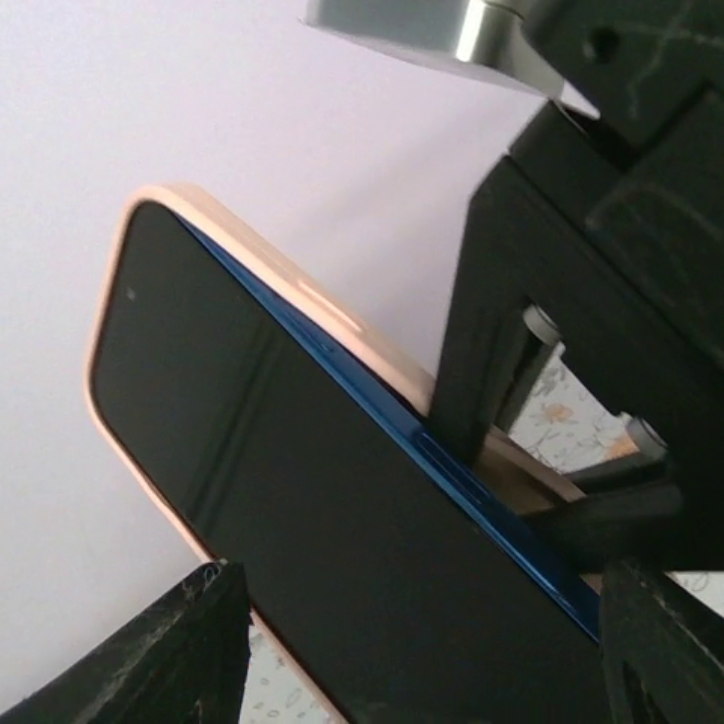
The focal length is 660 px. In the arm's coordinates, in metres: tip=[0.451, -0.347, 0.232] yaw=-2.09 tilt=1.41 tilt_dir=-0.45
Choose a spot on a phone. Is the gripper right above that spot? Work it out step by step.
Phone: pixel (427, 614)
Spot straight below the gripper: (497, 702)
Gap right in the image ≈ -0.009 m
Gap up in the image ≈ 0.014 m
Image right, in the arm's axes = (cos(yaw), sin(yaw)) = (cos(-2.09), sin(-2.09)) = (-0.496, -0.868)
Image up, in the arm's axes = (-sin(yaw), cos(yaw)) = (0.868, -0.496)
Move = gap right × image right + gap up × image up = -0.009 × (-0.496, -0.868) + 0.014 × (0.868, -0.496) = (0.017, 0.001) m
Target = tip + move = (0.451, -0.347) + (0.017, 0.001) = (0.468, -0.346) m
Distance to move = √(0.017² + 0.001²) = 0.017 m
Lined up (within 0.02 m)? 0.017 < 0.02, so yes
